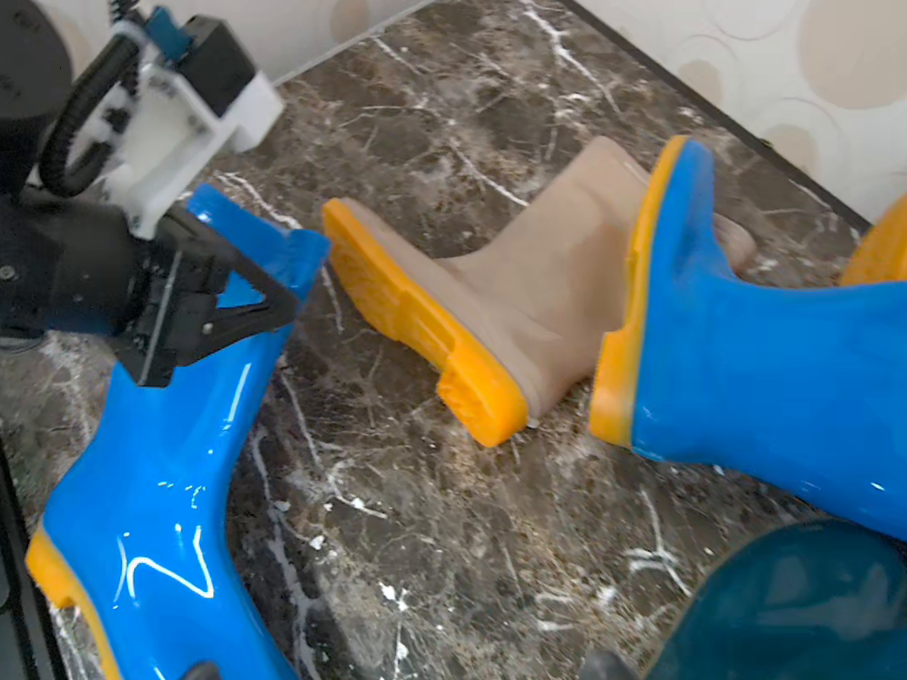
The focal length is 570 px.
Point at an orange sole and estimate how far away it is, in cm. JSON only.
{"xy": [479, 391], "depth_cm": 39.4}
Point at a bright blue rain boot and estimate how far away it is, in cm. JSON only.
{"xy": [129, 550], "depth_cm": 33.2}
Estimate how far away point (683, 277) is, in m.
0.397
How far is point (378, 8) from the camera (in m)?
0.718
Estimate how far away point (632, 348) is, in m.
0.383
